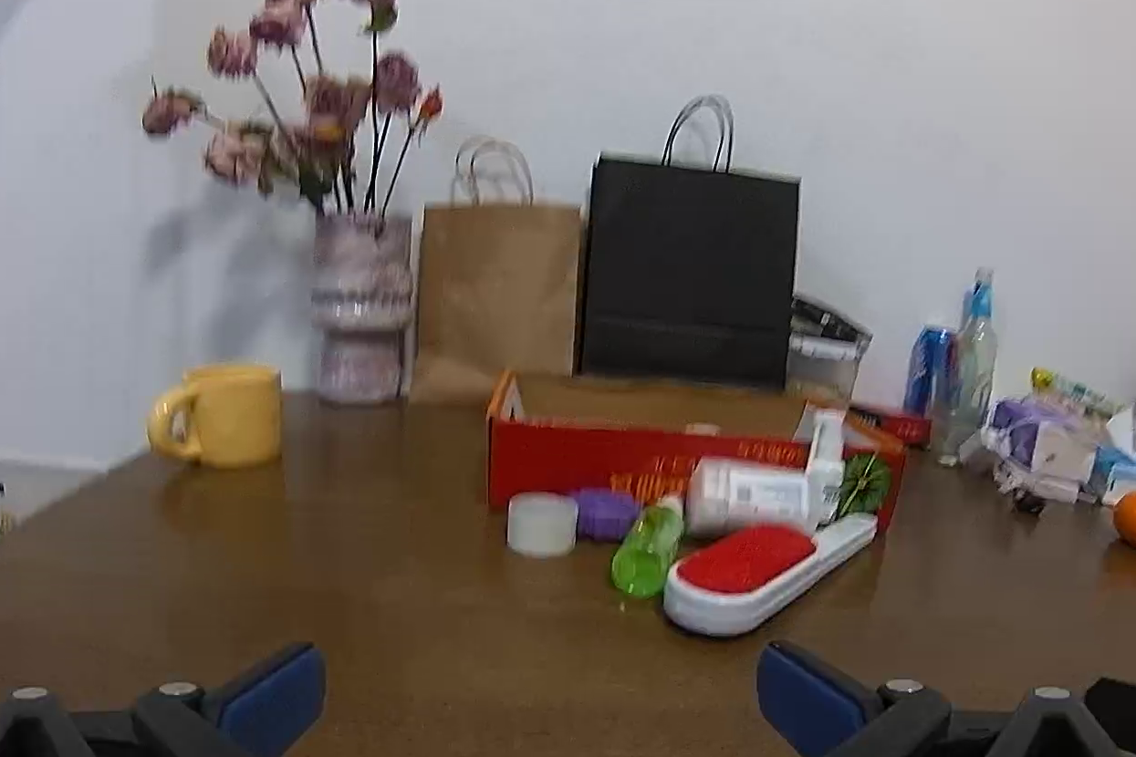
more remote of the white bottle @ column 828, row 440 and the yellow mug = yellow mug
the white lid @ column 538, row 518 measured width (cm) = 4.3
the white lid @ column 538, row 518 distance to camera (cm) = 42.2
